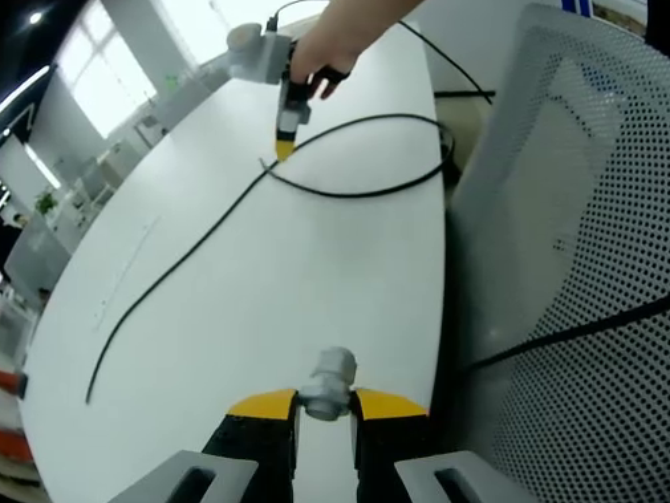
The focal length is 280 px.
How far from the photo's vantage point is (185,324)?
1.038 ft

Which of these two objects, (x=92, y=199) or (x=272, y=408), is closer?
(x=272, y=408)

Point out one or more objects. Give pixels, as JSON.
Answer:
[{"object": "small grey cable gland", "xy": [329, 378]}]

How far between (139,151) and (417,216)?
347.1 centimetres

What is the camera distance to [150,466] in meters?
0.199

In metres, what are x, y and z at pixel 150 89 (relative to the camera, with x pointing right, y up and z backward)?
(-1.984, 1.807, -2.210)

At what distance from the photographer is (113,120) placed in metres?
2.527

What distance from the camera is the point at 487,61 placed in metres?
1.540

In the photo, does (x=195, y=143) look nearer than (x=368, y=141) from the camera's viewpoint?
No

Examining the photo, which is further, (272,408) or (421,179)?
(421,179)

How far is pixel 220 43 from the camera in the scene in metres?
1.828

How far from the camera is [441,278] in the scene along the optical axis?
0.250 metres

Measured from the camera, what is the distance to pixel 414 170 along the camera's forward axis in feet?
1.166

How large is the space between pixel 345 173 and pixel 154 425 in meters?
0.423

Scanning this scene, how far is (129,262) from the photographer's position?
1.546ft

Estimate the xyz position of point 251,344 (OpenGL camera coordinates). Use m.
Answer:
(-0.086, -0.095, -0.270)

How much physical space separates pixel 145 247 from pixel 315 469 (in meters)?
0.511

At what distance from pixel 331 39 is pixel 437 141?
0.734 feet
